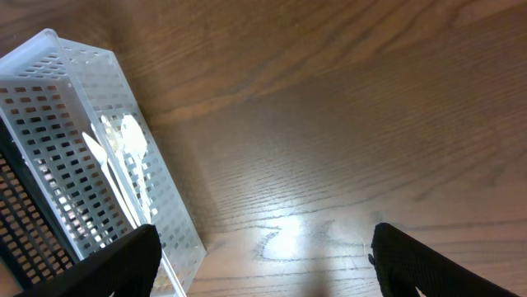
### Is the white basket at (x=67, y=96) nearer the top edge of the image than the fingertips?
yes

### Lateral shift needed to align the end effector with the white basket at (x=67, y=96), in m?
left: 0.280

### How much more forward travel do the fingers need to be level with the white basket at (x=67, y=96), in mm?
302

